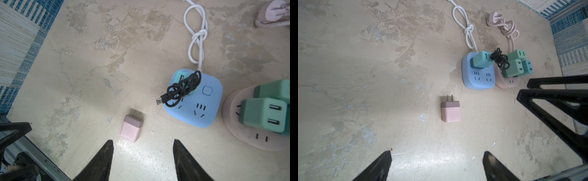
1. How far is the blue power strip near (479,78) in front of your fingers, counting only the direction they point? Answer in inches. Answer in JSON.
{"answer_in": 8}
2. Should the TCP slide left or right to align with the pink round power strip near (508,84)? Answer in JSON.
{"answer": "right"}
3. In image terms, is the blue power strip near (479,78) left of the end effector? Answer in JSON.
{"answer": false}
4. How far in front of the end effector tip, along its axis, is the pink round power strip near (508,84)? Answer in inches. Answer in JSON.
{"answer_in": 9}
